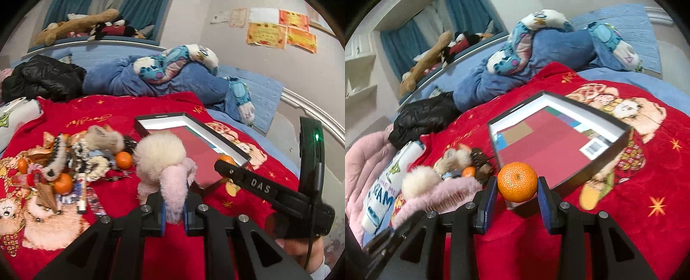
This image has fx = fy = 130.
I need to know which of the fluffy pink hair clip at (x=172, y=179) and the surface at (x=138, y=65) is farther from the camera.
The surface at (x=138, y=65)

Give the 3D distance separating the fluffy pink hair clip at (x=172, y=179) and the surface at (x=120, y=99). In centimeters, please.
Approximately 61.3 cm

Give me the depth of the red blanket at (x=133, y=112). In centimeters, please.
Approximately 52.6 cm

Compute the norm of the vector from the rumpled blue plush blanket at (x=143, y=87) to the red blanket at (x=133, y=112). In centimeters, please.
Approximately 27.6 cm

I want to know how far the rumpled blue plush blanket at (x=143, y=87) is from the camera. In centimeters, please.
Approximately 70.8 cm

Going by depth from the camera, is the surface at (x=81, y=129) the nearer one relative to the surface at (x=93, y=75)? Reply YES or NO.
YES

